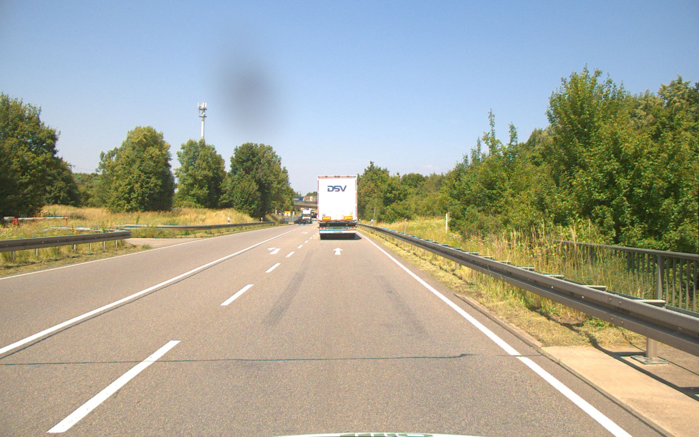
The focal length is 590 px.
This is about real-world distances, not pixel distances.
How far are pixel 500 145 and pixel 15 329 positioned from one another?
22297mm

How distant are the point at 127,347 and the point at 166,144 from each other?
76848 mm

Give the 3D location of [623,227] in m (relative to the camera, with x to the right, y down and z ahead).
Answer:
(6.62, 0.30, 14.49)

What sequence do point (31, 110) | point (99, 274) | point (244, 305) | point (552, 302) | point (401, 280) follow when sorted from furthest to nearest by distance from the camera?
point (31, 110)
point (99, 274)
point (401, 280)
point (244, 305)
point (552, 302)

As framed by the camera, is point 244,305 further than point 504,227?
No

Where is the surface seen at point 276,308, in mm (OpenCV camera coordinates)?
(-1294, 1470, 9637)

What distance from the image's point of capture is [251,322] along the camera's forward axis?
8447mm

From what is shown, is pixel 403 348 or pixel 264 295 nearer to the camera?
pixel 403 348

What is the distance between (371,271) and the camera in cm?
1614

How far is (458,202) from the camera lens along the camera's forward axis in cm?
3362

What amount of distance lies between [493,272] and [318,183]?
1061 inches

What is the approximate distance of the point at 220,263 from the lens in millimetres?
18197

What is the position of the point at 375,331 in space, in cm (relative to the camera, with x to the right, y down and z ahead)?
(27, 148, 786)

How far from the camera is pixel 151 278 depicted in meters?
14.0

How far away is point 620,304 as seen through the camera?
6.08 metres

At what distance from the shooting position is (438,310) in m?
9.66

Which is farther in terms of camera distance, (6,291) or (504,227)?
(504,227)

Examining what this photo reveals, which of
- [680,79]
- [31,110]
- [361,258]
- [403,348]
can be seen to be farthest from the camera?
[31,110]

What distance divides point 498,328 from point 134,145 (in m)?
72.8

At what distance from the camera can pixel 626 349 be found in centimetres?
657

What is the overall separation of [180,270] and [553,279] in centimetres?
1136

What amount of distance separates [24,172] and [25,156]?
130 cm

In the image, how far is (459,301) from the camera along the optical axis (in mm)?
10601
